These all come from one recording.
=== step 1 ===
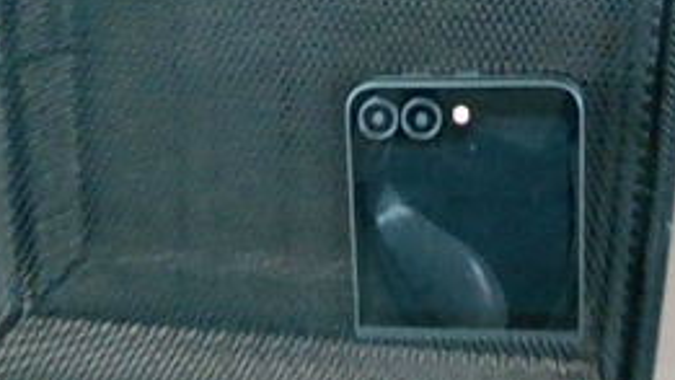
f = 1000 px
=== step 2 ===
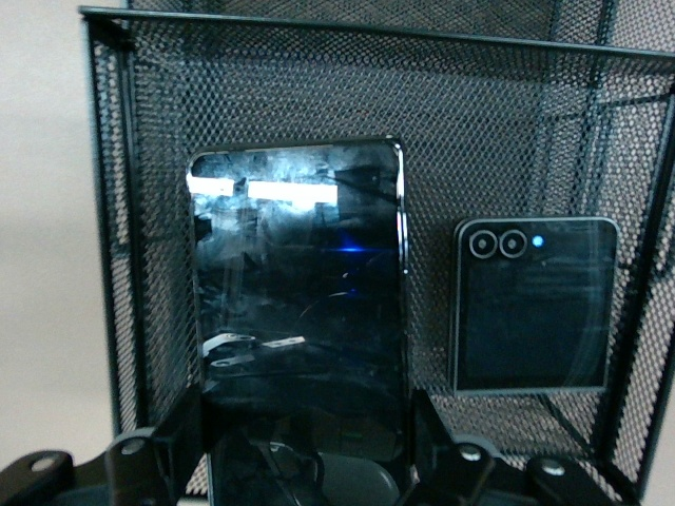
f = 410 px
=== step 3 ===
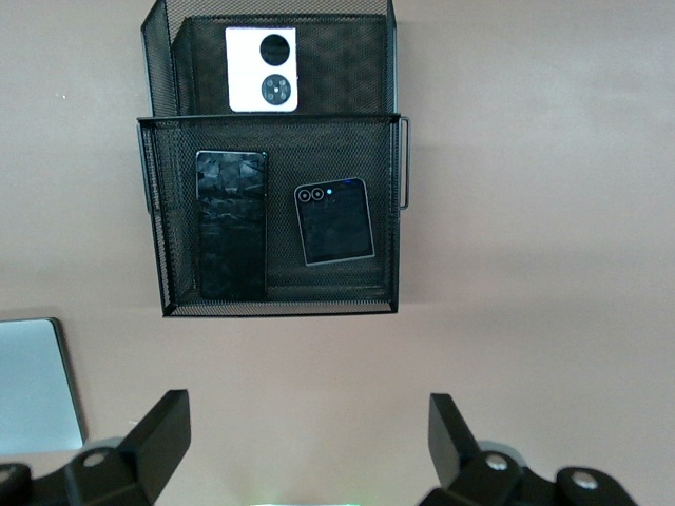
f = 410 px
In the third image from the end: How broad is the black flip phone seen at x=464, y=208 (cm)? About 7.1 cm.
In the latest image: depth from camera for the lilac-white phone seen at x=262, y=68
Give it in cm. The camera is 43.3 cm from the lilac-white phone seen at x=262, y=68.
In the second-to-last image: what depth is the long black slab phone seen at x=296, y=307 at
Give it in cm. 13.9 cm.
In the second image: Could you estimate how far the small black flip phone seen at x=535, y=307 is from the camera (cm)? Estimated at 18.1 cm.
